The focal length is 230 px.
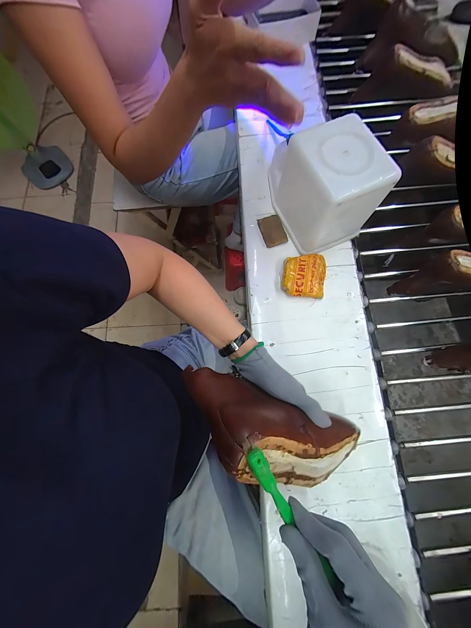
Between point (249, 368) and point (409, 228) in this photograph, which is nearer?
point (249, 368)

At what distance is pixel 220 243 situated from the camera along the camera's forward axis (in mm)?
1440

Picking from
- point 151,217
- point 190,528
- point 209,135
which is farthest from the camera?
point 151,217

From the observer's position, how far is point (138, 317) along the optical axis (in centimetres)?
128.0

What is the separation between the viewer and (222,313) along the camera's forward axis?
323 mm

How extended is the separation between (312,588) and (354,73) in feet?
3.662

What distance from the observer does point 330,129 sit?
1.213 ft

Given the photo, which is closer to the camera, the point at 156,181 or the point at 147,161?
the point at 147,161

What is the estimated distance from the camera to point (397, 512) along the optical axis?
0.380m

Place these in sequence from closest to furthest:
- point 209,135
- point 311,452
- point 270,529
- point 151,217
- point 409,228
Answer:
point 311,452 < point 270,529 < point 409,228 < point 209,135 < point 151,217

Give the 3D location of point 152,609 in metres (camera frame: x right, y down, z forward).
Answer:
(-0.344, 1.217, 0.944)

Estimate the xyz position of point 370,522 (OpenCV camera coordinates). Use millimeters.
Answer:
(224, 345, 379)

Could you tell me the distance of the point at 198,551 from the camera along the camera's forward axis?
41.9 cm

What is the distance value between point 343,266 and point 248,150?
0.380m

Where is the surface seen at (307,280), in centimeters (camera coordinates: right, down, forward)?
(14.4, -6.7, 45.7)

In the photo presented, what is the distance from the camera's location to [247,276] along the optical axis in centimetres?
49.1

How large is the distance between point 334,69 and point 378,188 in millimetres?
640

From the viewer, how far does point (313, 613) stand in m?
0.165

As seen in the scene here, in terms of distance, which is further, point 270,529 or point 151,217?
point 151,217

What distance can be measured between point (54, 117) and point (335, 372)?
2454mm

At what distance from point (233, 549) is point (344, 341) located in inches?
17.10

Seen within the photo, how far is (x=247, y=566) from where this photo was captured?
1.345 feet

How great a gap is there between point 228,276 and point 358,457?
0.969m
